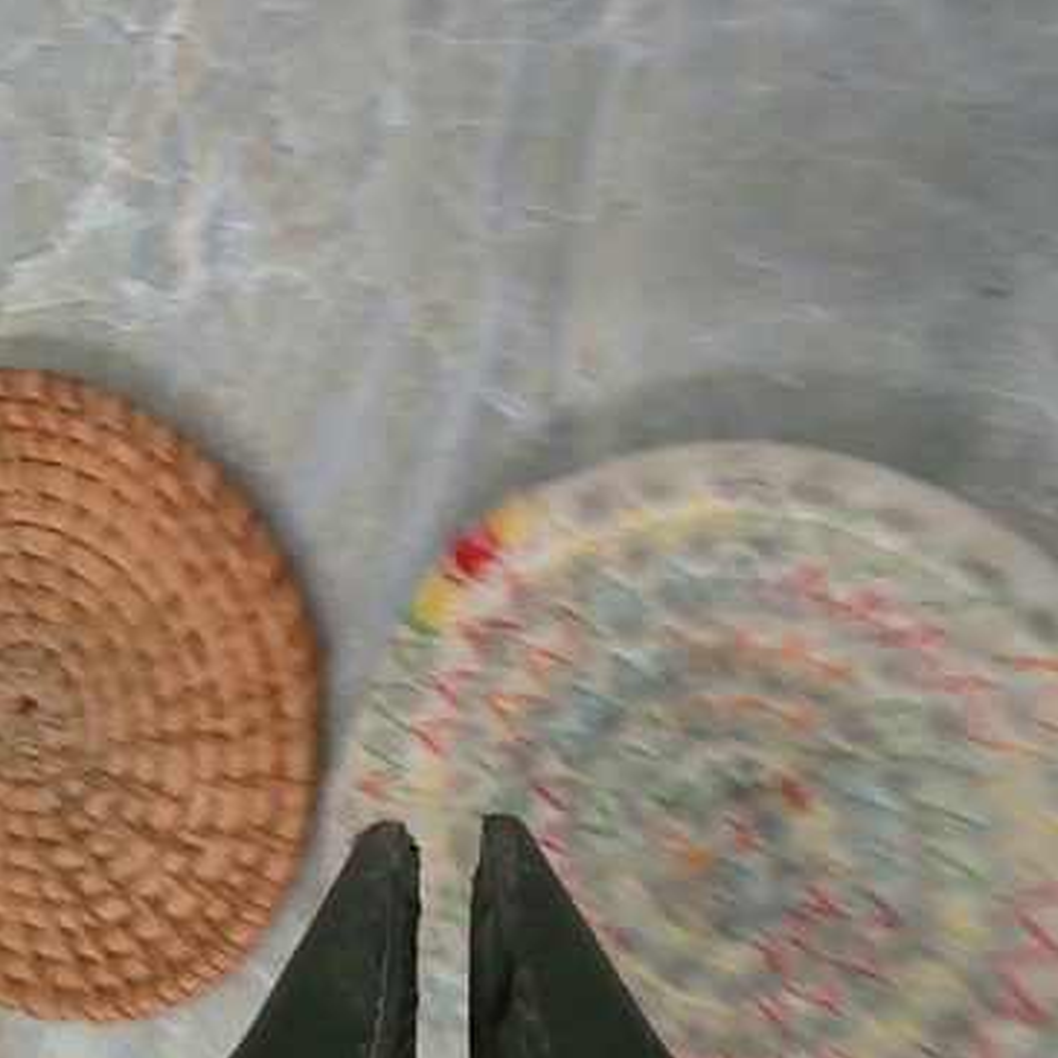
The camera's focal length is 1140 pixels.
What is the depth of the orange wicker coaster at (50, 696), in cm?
18.7
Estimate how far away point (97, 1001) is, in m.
0.183
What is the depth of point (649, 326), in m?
0.147
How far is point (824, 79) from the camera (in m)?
0.137
